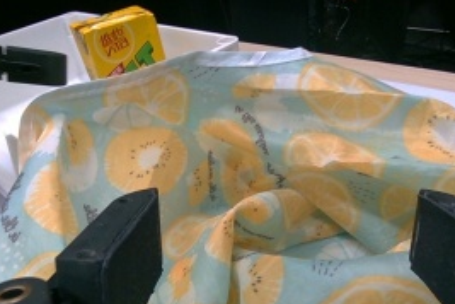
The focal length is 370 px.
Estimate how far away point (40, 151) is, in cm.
16.0
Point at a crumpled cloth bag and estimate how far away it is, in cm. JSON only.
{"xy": [336, 137], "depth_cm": 19.5}
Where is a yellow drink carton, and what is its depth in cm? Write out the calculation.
Position in the image: (120, 40)
Endpoints: (82, 52), (157, 31)
Apparent span = √((157 - 82)² + (52 - 31)²) = 78 px
Real span ≈ 7.0 cm
Depth = focal length · real span / apparent span = 370 · 7.0 / 78 = 33.2 cm
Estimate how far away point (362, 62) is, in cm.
48.5
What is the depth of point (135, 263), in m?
0.080
